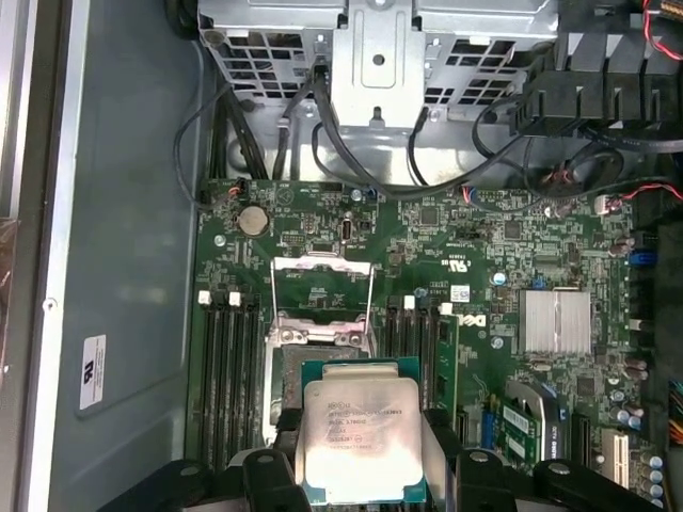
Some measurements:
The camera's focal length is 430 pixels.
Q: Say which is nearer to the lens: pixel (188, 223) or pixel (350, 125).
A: pixel (350, 125)
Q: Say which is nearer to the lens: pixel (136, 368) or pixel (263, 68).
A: pixel (136, 368)
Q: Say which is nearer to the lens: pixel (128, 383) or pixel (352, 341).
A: pixel (128, 383)
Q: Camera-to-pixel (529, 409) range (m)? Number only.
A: 0.237
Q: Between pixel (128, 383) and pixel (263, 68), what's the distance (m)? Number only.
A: 0.202
